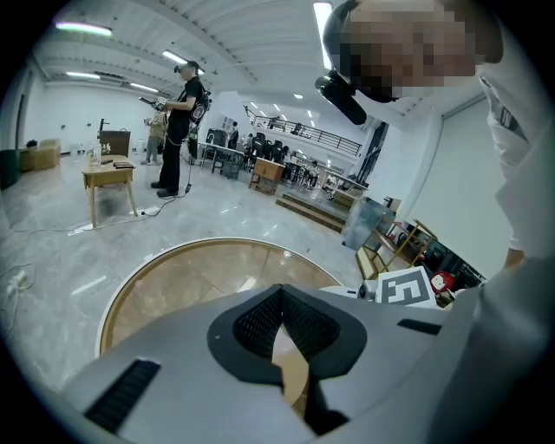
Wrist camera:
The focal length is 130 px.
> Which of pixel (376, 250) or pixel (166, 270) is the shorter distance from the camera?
pixel (166, 270)
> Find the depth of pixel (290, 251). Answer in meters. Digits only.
0.489
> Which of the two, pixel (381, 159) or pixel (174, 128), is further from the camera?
pixel (381, 159)
